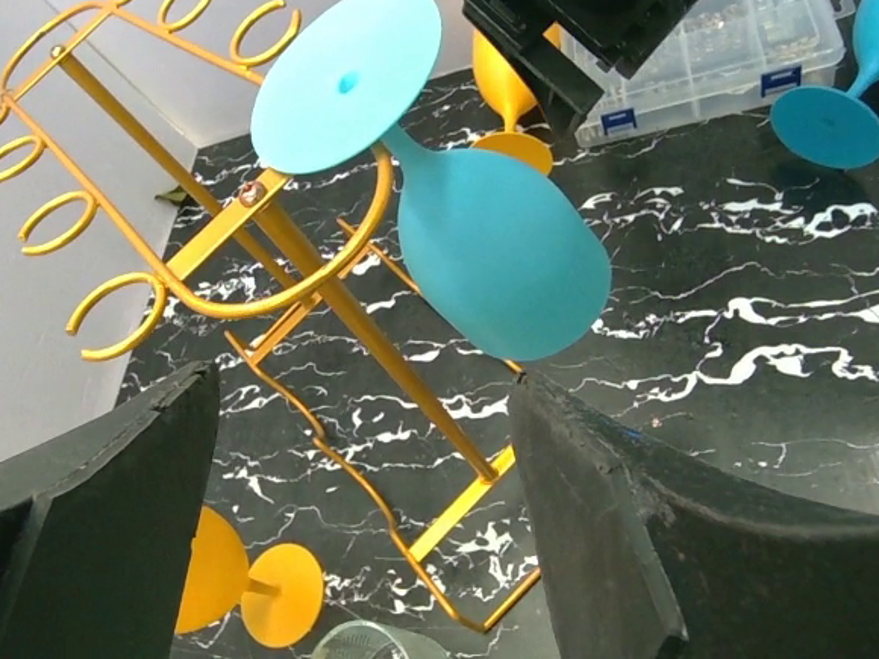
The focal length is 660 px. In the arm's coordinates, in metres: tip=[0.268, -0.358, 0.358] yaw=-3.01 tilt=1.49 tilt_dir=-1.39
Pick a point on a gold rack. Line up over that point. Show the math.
Gold rack: at (252, 208)
Going straight down, the gripper lands at: (612, 611)
Gap right in the picture ≈ -0.044 m
Gap up in the picture ≈ 0.075 m
Picture right, in the arm's axes = (cos(yaw), sin(yaw)) = (cos(-3.01), sin(-3.01)) = (-0.991, -0.131)
Picture up, in the arm's axes = (-sin(yaw), cos(yaw)) = (0.131, -0.991)
Move = gap right * picture right + gap up * picture up = -0.044 * (-0.991, -0.131) + 0.075 * (0.131, -0.991) = (0.053, -0.069) m
Target = tip + move = (0.268, -0.358) + (0.053, -0.069) = (0.321, -0.427) m
Distance to move = sqrt(0.053^2 + (-0.069)^2) = 0.087 m
Lined up before the move (within 0.02 m)? 0.087 >= 0.02, so no
